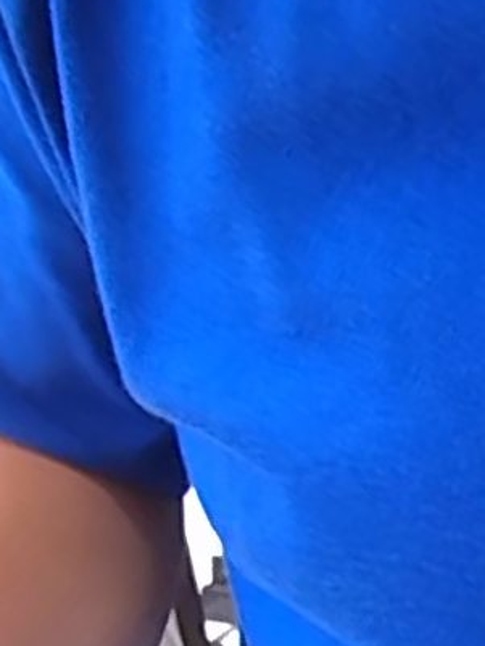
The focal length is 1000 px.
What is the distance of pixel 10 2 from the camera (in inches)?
8.31

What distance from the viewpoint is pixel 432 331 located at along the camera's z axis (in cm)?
16.3

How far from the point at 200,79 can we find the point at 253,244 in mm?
32

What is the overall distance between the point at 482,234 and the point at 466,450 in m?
0.03

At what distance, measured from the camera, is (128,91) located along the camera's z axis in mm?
200

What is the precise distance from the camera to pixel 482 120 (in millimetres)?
155

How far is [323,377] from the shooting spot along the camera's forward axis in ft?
0.59

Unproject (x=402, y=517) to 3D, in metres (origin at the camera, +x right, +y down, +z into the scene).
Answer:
(0.026, 0.032, 0.171)

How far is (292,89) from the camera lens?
17.0 cm

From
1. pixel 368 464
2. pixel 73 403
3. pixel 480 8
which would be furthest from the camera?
pixel 73 403

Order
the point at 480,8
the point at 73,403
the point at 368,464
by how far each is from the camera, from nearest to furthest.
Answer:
1. the point at 480,8
2. the point at 368,464
3. the point at 73,403

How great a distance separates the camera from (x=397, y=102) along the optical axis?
0.16 metres

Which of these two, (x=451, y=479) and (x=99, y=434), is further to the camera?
(x=99, y=434)

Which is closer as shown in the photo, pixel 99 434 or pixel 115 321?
pixel 115 321

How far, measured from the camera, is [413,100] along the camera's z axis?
0.524 ft

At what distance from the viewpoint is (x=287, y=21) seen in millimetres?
169

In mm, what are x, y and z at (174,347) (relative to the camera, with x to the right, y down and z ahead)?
(-14, 5, 206)

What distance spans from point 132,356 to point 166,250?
0.03m

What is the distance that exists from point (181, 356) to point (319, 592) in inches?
2.01

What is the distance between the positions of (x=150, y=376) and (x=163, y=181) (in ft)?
0.14

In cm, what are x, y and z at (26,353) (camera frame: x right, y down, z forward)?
(-6.2, 0.8, 29.3)

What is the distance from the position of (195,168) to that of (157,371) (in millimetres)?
45
